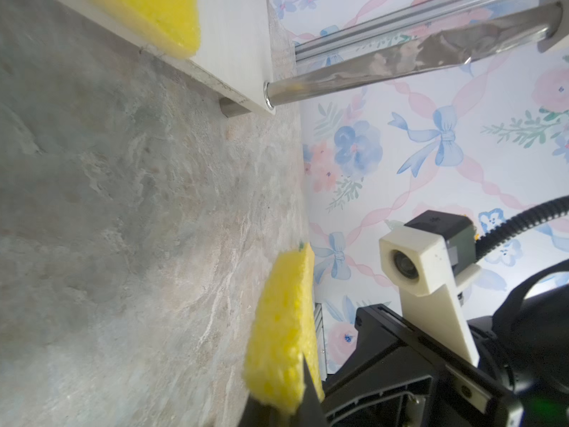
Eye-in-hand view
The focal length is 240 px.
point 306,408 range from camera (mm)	61
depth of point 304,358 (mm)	70
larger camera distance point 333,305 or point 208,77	point 333,305
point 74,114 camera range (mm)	159
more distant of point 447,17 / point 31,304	point 447,17
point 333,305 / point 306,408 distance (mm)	765
